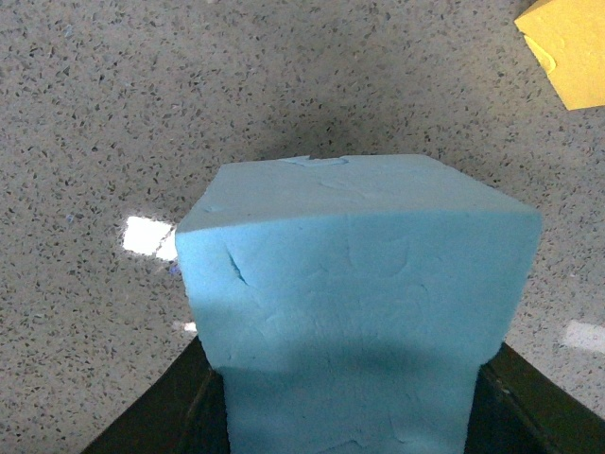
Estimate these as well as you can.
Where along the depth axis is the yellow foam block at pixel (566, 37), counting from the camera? Approx. 17.5 centimetres
